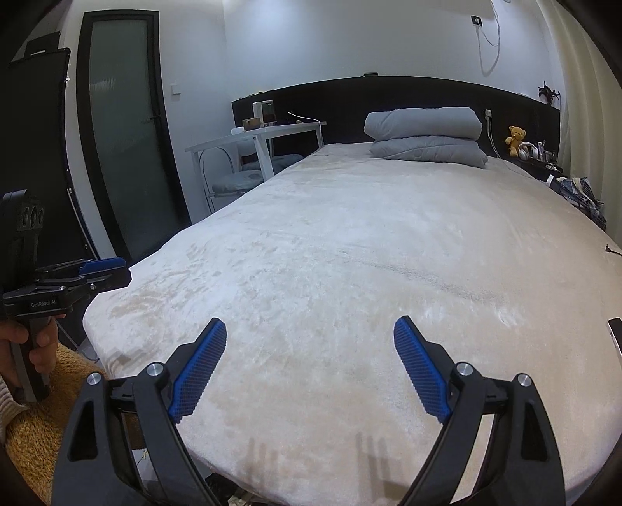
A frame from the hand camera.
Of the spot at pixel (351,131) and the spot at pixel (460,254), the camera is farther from the spot at pixel (351,131).
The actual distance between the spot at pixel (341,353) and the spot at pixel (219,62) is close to 253 cm.
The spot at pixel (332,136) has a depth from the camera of 179 cm.
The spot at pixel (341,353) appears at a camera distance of 25 cm.
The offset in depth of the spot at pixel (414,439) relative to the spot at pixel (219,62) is -142 cm.
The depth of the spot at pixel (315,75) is 158 cm.
